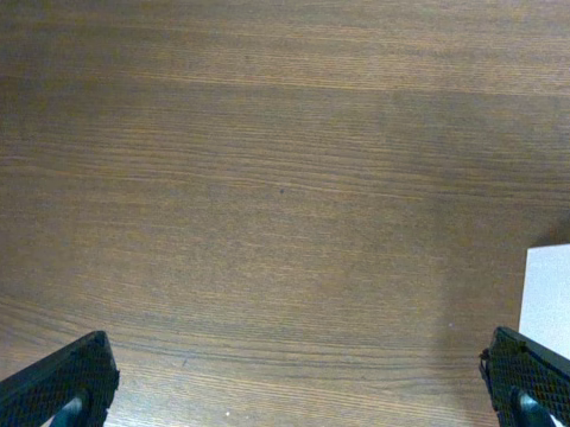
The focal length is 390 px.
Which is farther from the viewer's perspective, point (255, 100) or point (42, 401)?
point (255, 100)

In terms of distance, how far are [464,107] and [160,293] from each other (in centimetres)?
33.8

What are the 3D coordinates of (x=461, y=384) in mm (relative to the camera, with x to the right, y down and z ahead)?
(151, 146, 319)

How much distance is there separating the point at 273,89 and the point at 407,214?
0.18 metres

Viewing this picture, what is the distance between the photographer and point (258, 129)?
1.258 feet

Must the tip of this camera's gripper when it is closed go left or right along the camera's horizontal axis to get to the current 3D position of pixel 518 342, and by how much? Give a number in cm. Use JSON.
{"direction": "right", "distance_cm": 4.7}

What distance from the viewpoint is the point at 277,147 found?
37.8cm

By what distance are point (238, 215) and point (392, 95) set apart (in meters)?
0.19

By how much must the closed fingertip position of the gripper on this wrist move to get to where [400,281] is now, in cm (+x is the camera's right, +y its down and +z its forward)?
(10.0, 2.7, 24.5)

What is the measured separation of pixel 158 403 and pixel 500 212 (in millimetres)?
356

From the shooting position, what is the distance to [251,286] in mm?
360

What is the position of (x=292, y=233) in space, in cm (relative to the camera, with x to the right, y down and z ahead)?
(0.8, 1.8, 36.2)

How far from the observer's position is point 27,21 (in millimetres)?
446

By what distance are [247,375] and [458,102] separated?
32.1 cm

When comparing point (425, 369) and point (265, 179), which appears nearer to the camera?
point (425, 369)

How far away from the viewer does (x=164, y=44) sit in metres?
0.41

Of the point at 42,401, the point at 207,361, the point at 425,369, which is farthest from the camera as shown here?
the point at 207,361

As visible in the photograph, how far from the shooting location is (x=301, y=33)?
1.290 feet

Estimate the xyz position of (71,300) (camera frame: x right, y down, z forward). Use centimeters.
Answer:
(-20.8, 8.5, 38.5)

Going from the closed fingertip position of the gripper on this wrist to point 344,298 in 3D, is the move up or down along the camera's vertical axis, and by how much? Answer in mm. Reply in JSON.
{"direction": "down", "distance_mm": 43}

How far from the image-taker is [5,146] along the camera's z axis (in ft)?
1.39

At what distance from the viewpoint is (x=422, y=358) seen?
32.7 centimetres

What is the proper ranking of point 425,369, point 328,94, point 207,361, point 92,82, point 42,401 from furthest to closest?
point 92,82 → point 328,94 → point 207,361 → point 425,369 → point 42,401

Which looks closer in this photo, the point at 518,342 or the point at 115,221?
the point at 518,342

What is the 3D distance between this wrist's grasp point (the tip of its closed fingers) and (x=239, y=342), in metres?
0.28

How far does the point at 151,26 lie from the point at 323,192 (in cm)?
26.3

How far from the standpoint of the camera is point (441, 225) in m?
0.34
